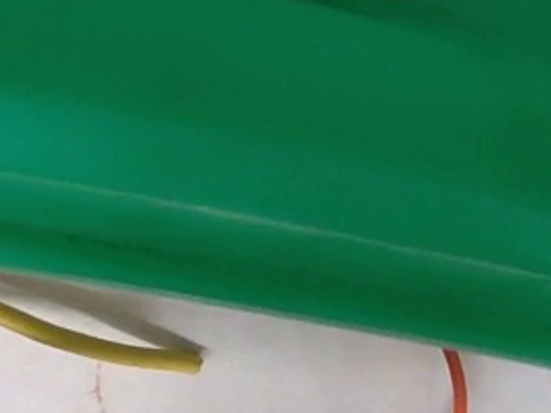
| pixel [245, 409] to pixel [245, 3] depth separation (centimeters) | 5 |
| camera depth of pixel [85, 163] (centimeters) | 5 |
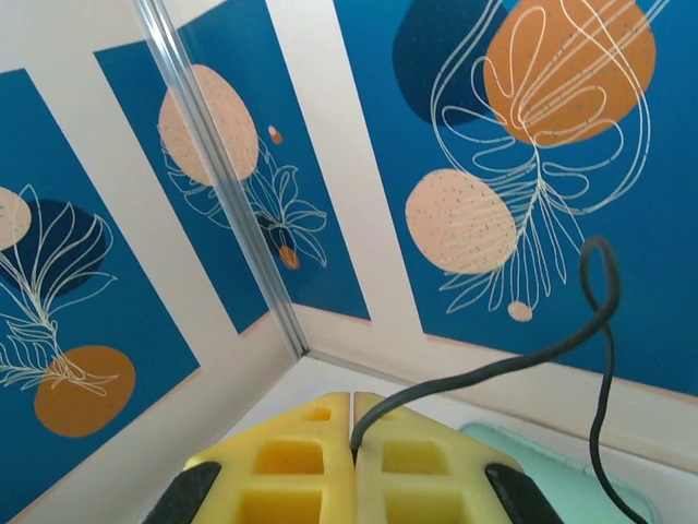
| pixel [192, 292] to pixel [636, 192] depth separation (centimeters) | 44 |
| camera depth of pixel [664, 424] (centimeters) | 57 |
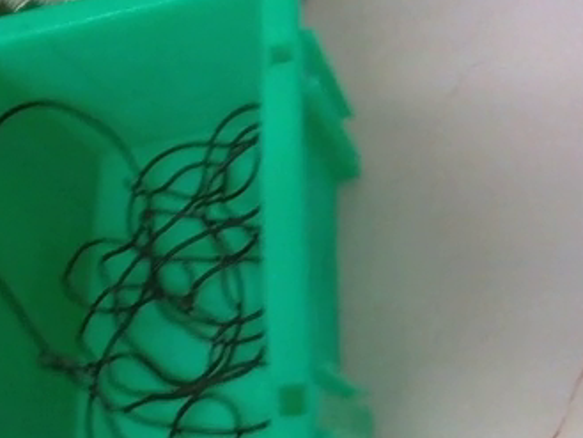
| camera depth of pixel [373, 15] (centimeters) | 27 |
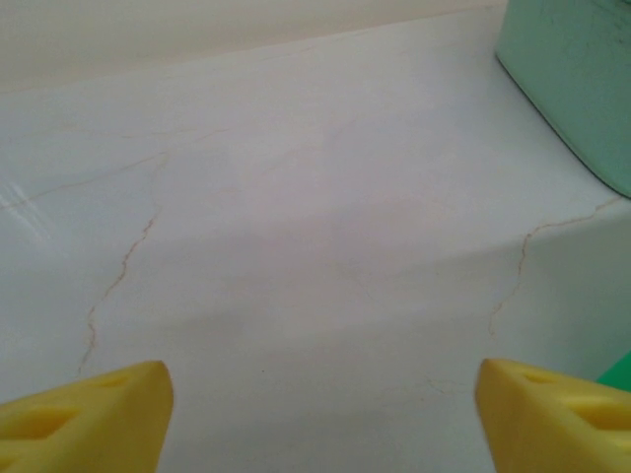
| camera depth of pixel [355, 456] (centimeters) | 14 |
